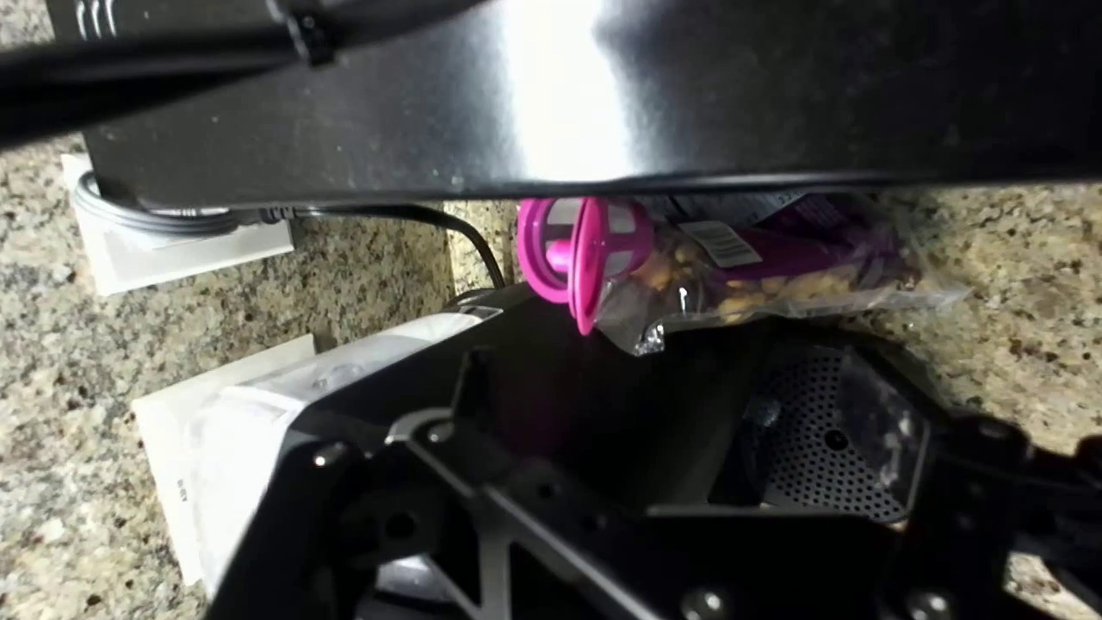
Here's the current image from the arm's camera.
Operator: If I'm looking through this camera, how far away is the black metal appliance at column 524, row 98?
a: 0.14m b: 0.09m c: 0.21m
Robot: a
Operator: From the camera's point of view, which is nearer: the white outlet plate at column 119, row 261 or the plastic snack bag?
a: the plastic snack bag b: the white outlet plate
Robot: a
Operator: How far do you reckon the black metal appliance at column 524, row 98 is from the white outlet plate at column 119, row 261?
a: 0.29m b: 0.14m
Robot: a
